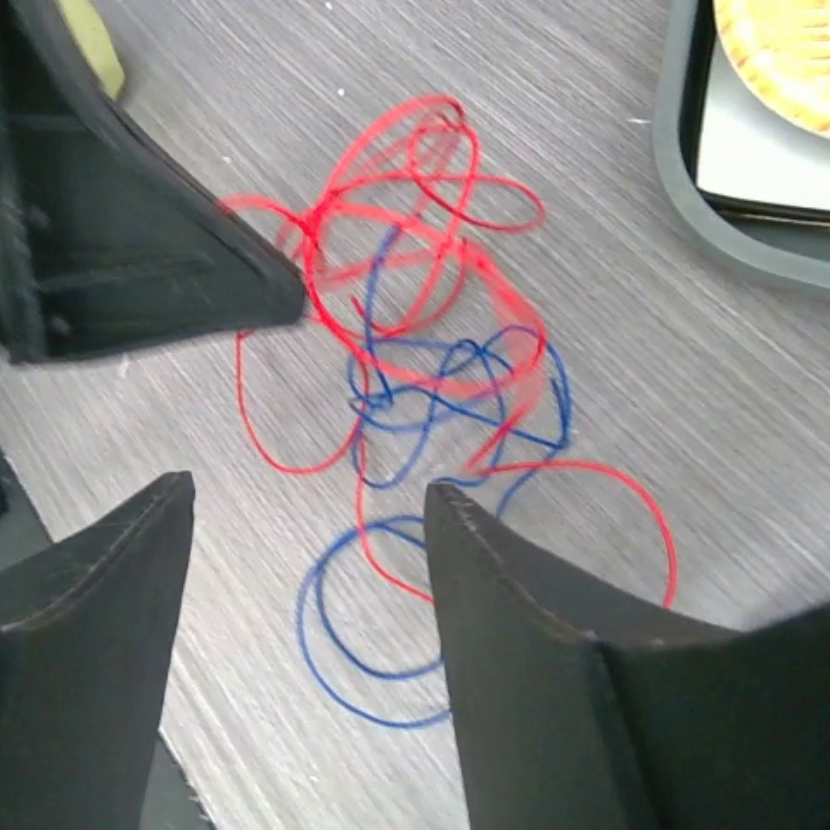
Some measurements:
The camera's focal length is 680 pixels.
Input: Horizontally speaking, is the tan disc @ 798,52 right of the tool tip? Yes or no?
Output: Yes.
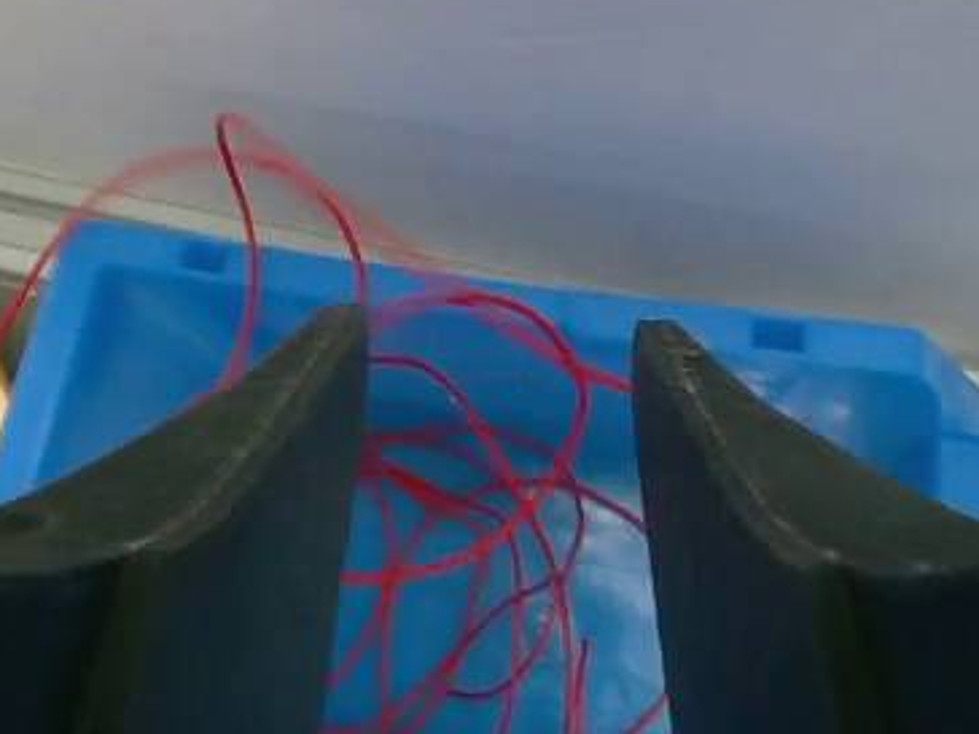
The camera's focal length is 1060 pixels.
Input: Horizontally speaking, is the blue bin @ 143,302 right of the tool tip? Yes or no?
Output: No.
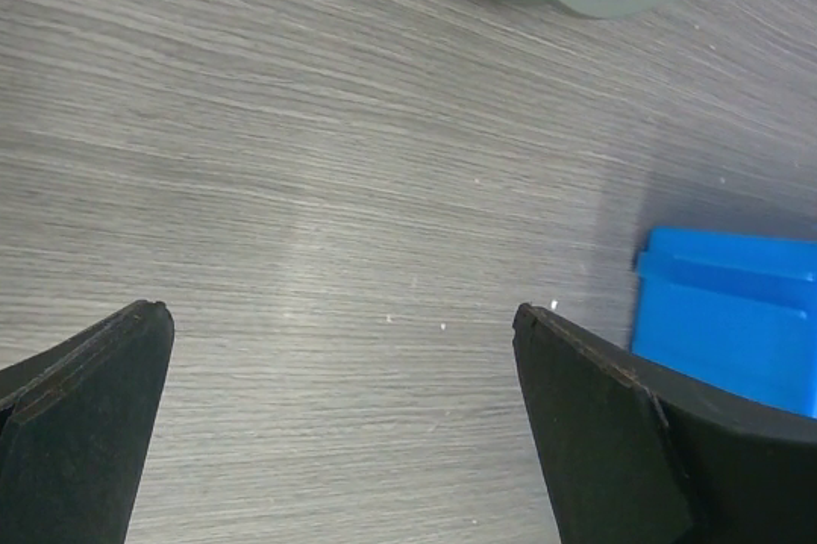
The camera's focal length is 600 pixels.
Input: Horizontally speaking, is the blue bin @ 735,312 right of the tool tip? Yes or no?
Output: Yes.
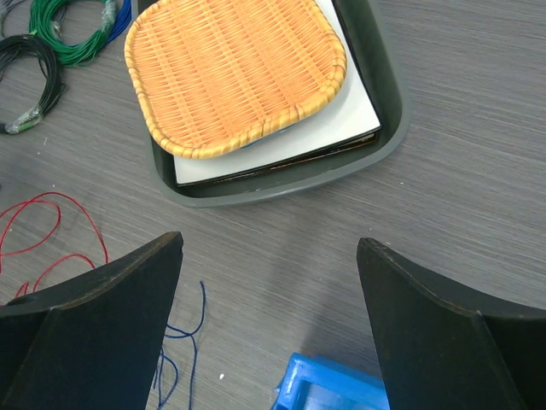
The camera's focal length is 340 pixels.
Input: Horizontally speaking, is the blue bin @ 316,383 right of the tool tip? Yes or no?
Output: Yes.
